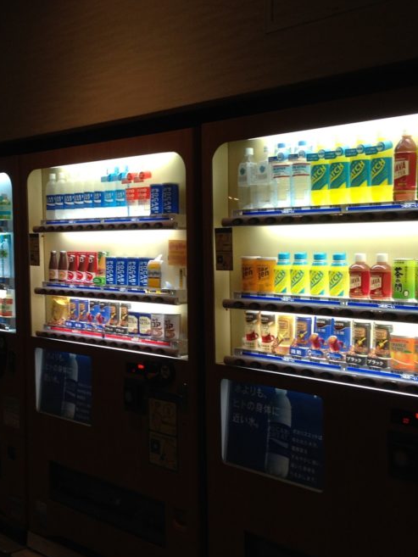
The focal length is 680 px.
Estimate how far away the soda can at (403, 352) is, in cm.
235.7
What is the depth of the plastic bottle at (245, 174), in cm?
278.3
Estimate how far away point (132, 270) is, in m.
3.258
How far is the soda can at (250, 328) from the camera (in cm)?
279.5
